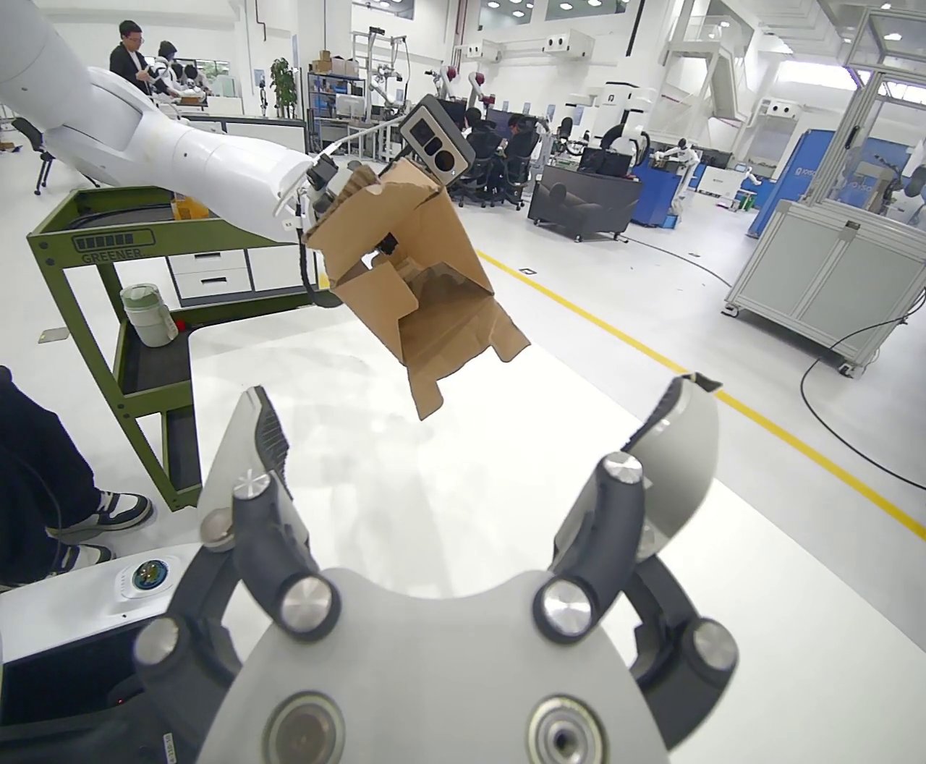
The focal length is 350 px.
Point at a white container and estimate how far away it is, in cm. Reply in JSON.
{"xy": [149, 315], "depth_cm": 77.1}
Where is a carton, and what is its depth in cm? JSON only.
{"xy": [427, 290], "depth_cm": 25.0}
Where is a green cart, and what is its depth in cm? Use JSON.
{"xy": [87, 237], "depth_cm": 49.0}
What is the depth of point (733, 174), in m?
5.415
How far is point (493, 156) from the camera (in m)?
4.062
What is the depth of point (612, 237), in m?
4.240
